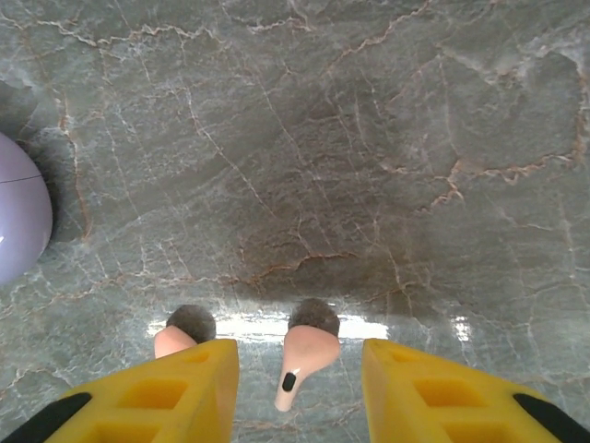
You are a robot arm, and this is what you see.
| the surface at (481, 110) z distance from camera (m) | 0.090 |
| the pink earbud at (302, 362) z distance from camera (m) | 0.100 |
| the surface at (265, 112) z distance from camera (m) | 0.096 |
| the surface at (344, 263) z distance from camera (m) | 0.104 |
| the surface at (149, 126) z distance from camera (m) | 0.100 |
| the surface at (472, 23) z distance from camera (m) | 0.085 |
